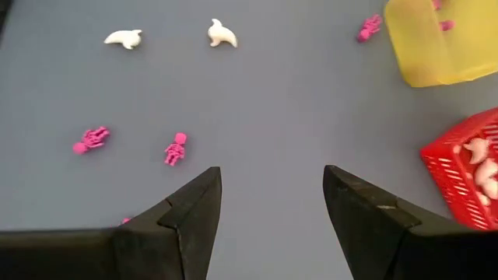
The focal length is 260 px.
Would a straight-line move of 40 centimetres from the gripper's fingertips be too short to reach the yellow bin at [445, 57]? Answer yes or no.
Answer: No
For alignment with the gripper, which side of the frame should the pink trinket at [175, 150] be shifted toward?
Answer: Right
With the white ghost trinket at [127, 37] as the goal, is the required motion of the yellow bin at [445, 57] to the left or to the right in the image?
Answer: Left
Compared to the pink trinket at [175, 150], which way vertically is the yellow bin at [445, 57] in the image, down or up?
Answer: Up
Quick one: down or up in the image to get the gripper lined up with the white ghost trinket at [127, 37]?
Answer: Up
